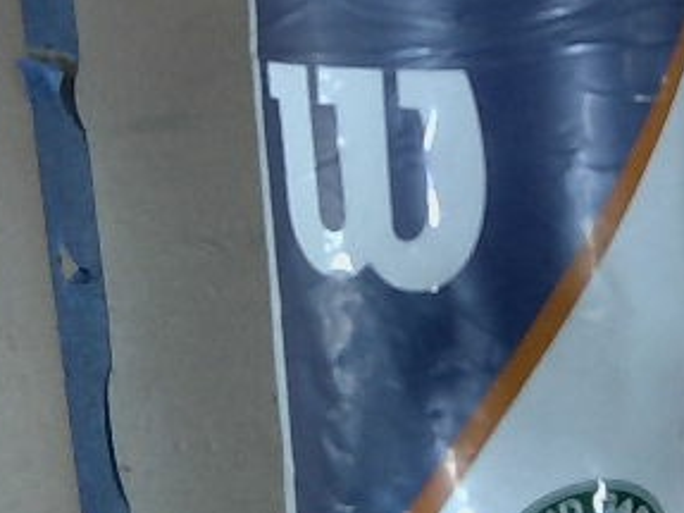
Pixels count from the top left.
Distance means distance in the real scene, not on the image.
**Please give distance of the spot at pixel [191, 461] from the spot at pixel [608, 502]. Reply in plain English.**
The distance from the spot at pixel [191, 461] to the spot at pixel [608, 502] is 10.6 centimeters.

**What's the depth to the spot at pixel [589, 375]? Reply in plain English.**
The spot at pixel [589, 375] appears at a camera distance of 15.3 centimeters.

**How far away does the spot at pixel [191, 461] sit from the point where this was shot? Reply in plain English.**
From the lens, the spot at pixel [191, 461] is about 23.8 centimeters away.

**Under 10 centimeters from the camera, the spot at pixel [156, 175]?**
No

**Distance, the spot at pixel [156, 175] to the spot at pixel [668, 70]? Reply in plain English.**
Going straight from the spot at pixel [156, 175] to the spot at pixel [668, 70] covers 11.3 centimeters.

